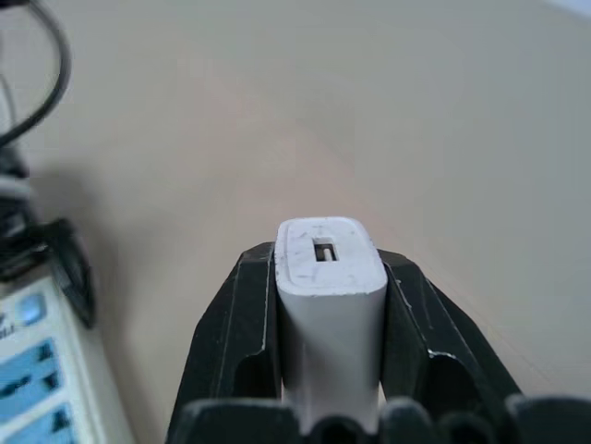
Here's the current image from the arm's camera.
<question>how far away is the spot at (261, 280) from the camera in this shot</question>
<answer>Approximately 7.2 cm.</answer>
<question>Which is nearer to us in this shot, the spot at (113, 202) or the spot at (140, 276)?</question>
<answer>The closer one is the spot at (140, 276).</answer>
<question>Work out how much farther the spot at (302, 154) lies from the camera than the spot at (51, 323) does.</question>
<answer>By about 11.6 cm.</answer>
